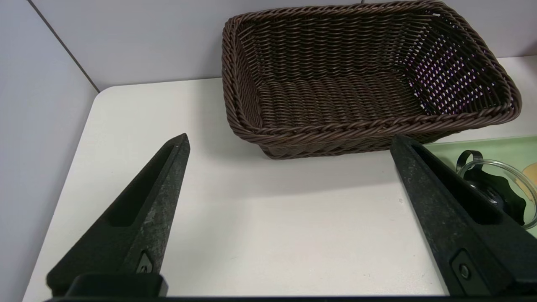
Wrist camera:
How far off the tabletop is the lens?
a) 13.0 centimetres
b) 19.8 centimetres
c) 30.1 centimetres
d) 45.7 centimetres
c)
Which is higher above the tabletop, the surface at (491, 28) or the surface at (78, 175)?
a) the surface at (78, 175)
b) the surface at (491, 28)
b)
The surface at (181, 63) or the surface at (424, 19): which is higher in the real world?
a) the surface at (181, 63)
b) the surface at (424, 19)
b)
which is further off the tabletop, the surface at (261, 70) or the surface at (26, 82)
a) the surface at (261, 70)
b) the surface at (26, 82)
b)
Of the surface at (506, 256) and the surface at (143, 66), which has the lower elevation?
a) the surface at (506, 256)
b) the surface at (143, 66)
b)
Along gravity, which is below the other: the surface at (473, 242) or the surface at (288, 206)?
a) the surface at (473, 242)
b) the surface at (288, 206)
b)
